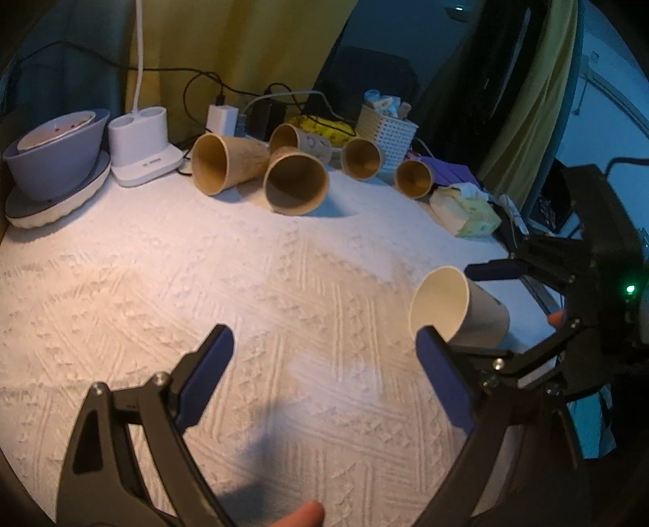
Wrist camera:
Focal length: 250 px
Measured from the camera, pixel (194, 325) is 152 millimetres away.
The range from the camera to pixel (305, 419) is 132 millimetres.
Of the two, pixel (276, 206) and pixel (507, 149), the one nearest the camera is pixel (276, 206).
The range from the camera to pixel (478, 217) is 354 millimetres.
